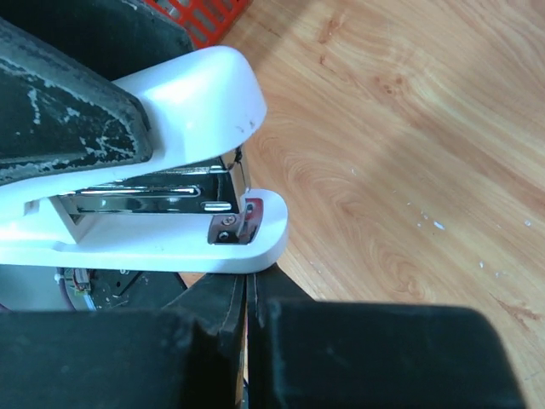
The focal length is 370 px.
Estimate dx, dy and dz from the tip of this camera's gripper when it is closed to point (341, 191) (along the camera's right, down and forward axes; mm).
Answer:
(76, -29, 172)

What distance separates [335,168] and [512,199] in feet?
0.430

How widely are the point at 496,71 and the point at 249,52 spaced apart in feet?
0.762

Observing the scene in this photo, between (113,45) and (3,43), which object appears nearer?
(3,43)

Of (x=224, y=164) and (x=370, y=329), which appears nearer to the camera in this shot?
(x=370, y=329)

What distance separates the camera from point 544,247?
0.826 ft

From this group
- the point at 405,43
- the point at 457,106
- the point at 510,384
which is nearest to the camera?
the point at 510,384

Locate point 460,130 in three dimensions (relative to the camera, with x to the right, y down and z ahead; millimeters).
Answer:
(142, -56, 287)

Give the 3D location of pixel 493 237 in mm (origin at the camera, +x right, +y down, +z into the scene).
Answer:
(154, 23, 265)

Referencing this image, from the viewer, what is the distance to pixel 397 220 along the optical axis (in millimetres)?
296

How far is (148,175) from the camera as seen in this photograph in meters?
0.101

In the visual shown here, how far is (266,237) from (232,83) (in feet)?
0.150

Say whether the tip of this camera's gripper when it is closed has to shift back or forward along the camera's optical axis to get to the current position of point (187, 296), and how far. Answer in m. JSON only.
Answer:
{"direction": "back", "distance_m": 0.062}

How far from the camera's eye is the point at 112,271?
41.5 centimetres

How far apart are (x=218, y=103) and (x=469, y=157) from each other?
10.35 inches

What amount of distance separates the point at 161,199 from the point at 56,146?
0.127 feet

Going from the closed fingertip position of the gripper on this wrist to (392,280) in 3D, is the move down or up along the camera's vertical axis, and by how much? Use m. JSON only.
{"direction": "down", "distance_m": 0.042}

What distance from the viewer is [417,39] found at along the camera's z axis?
31.4 centimetres

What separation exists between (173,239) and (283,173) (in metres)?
0.251

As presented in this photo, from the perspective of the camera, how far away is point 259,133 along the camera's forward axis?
370mm

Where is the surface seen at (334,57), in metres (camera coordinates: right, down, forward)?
(0.057, -0.138, 0.347)

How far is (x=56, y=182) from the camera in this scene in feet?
0.260

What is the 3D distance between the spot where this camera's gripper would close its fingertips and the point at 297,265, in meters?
0.186

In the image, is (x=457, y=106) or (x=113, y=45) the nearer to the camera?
(x=113, y=45)

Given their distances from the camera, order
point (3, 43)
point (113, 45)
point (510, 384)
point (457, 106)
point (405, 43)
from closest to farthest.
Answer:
point (510, 384) → point (3, 43) → point (113, 45) → point (457, 106) → point (405, 43)

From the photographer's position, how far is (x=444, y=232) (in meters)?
0.280

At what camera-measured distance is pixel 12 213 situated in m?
0.091
